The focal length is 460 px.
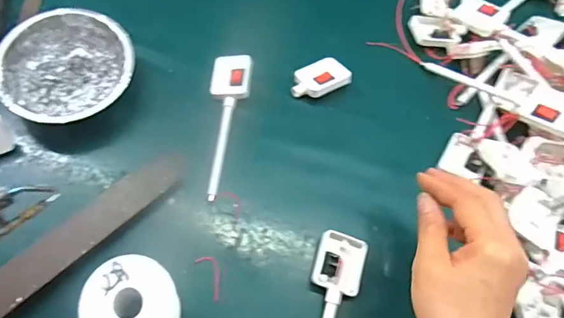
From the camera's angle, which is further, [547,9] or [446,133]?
[547,9]

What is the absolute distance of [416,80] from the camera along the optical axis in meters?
0.519

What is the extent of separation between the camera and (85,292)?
321mm

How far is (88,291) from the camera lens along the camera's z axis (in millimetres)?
322

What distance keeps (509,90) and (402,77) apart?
10.5 centimetres

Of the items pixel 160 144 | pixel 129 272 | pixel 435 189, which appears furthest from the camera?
pixel 160 144

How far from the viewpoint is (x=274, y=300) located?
407mm

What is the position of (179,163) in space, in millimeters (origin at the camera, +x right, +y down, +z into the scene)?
(-97, 4, 431)

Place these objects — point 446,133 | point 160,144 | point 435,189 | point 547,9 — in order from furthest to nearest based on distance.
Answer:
point 547,9
point 446,133
point 160,144
point 435,189

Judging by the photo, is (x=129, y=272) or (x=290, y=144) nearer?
(x=129, y=272)

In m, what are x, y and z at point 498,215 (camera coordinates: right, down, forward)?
(0.149, 0.038, 0.350)

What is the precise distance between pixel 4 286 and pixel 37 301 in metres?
0.030

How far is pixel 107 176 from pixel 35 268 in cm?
9.8

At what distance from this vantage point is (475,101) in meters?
0.511

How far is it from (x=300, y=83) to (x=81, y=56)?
23.1cm

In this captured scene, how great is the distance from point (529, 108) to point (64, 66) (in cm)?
45.5

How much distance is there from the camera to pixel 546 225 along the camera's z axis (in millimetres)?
430

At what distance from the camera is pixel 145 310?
0.327 meters

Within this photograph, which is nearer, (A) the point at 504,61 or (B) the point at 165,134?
(B) the point at 165,134

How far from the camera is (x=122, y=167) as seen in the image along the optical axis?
1.400 ft

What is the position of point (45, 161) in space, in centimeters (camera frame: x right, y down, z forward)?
(-22.3, 0.3, 41.5)

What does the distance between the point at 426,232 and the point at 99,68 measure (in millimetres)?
341

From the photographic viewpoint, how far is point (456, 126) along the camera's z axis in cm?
49.7
